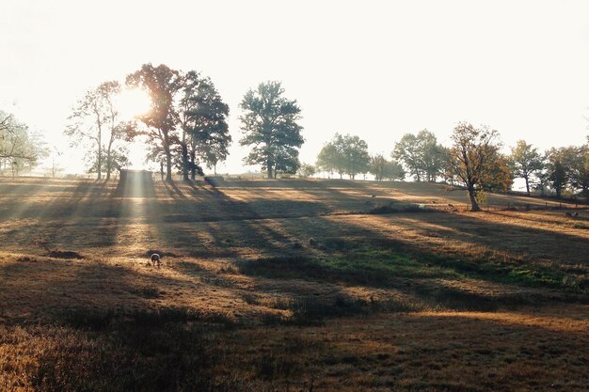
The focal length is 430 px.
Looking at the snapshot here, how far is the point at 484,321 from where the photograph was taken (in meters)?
19.3

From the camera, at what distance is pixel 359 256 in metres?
38.4

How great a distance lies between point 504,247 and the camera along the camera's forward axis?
1544 inches

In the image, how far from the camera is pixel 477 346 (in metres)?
15.1

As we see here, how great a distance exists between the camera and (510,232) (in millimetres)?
45938

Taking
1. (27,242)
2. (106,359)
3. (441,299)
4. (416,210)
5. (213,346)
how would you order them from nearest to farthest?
(106,359)
(213,346)
(441,299)
(27,242)
(416,210)

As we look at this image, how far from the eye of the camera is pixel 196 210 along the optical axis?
60062 mm

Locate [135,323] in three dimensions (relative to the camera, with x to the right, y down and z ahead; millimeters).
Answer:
(-6308, 5091, 17094)

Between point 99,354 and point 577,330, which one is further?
point 577,330

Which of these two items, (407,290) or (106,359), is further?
(407,290)

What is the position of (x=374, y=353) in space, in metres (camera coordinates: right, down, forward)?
(2.59, 5.15, 14.00)

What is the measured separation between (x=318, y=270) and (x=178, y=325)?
17.8 m

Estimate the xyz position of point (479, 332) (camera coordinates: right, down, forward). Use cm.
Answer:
(736, 543, 1709)

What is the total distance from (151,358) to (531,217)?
5633 cm

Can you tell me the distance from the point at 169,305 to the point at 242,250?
1895 centimetres

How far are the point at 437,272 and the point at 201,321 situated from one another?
69.8 ft

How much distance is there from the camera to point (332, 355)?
1383 centimetres

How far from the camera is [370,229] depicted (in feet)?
160

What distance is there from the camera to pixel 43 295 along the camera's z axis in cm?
1981

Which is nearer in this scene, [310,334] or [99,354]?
[99,354]

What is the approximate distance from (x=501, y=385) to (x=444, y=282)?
19813mm

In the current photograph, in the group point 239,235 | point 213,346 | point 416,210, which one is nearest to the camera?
point 213,346

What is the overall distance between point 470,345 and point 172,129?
7129cm
